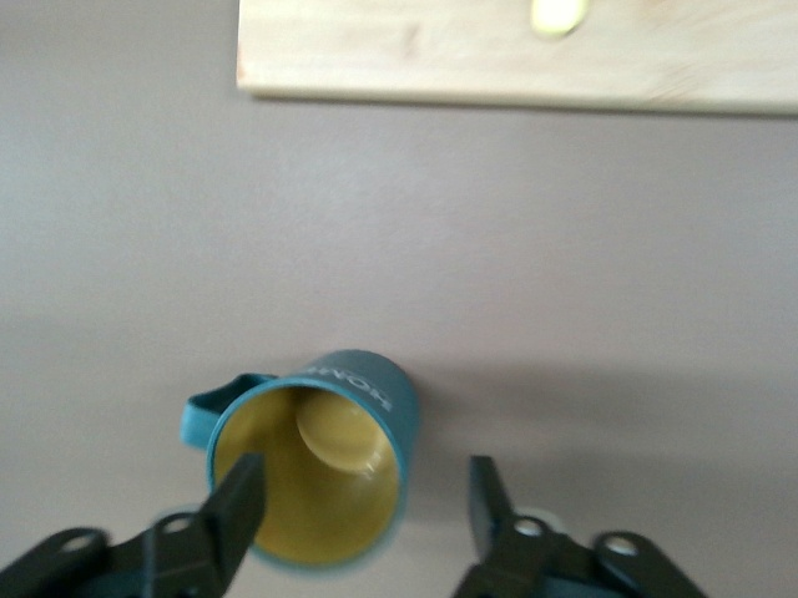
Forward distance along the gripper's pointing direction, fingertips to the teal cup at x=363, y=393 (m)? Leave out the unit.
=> 0.04
